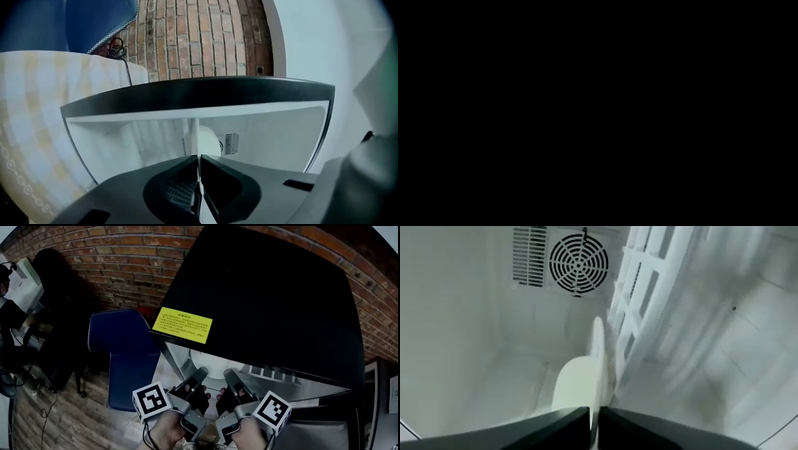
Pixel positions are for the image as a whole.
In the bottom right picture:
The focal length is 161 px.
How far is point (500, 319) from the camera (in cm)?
25.9
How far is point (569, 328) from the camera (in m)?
0.267
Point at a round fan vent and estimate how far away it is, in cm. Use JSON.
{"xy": [577, 263], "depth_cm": 20.2}
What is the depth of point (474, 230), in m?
0.161
